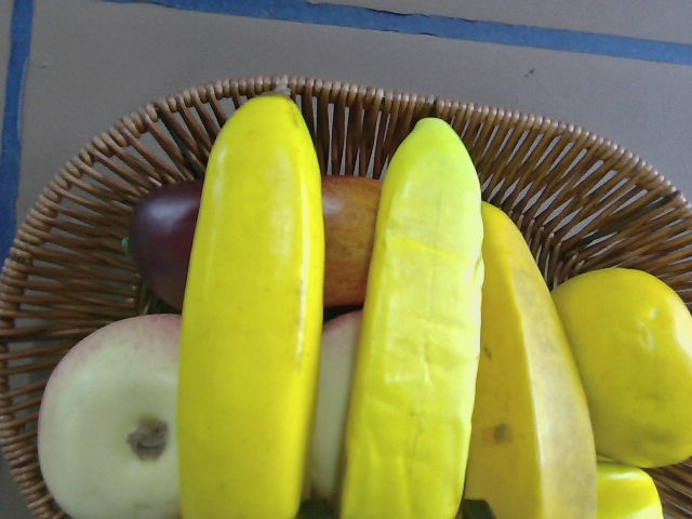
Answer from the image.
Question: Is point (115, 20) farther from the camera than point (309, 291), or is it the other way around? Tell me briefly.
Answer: The more distant is point (115, 20).

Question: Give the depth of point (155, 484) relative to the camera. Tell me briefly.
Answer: The camera is 0.160 m from point (155, 484).

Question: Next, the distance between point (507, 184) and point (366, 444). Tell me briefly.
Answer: Looks like 0.139 m.

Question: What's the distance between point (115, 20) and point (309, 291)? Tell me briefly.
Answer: About 0.183 m apart.

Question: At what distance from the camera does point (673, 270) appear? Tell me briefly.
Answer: Its depth is about 0.217 m.

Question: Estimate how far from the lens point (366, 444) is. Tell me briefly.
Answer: It's 0.137 m away.

